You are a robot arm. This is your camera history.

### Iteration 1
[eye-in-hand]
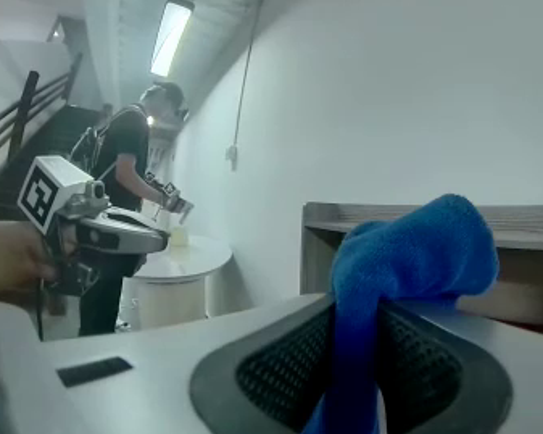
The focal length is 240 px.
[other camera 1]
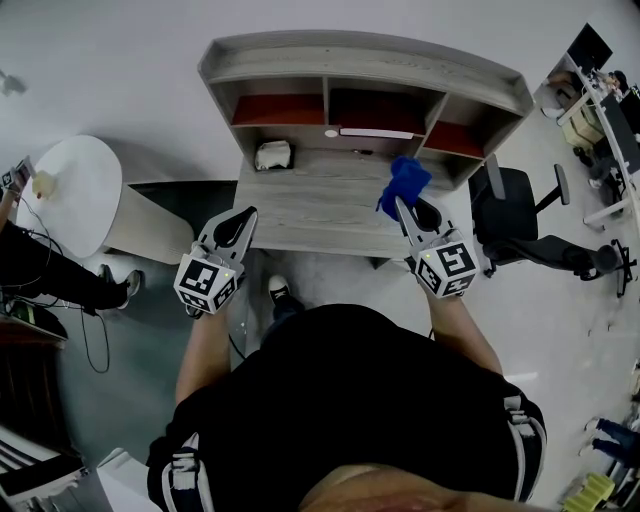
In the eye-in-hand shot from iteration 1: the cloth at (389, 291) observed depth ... 3.6 in
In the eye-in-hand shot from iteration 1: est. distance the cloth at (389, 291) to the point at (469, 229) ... 1.8 in

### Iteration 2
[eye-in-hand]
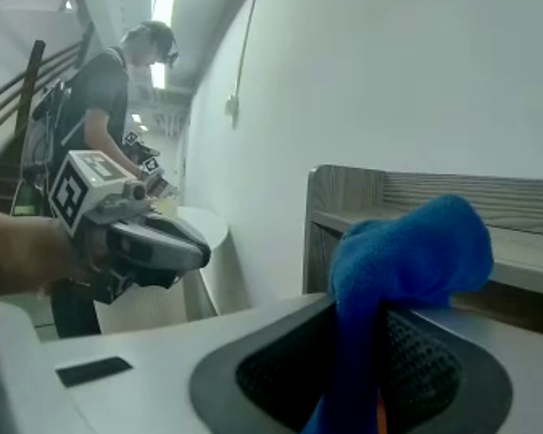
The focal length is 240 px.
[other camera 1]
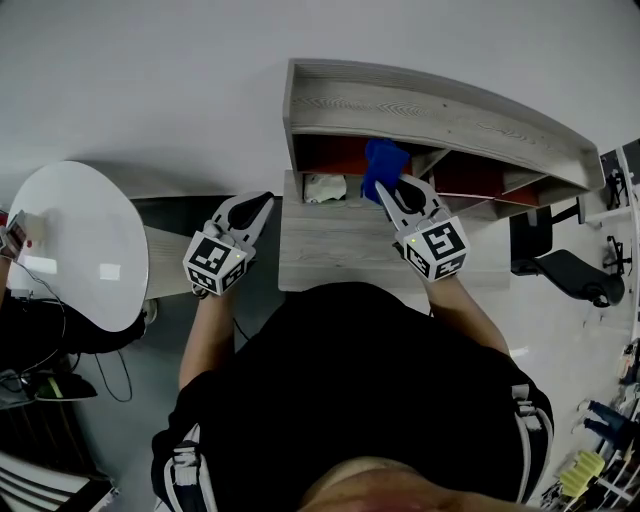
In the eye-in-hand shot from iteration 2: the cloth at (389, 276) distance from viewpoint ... 3.6 in
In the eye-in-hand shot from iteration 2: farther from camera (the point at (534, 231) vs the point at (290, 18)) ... the point at (290, 18)
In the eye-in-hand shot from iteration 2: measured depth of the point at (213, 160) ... 65.8 in
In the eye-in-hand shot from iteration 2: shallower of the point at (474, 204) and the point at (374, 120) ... the point at (474, 204)
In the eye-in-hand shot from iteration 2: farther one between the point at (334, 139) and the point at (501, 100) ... the point at (334, 139)
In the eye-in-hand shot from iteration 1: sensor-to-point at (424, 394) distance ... 2.5 in
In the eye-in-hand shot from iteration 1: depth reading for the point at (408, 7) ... 19.1 in
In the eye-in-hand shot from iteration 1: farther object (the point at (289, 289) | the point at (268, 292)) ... the point at (268, 292)
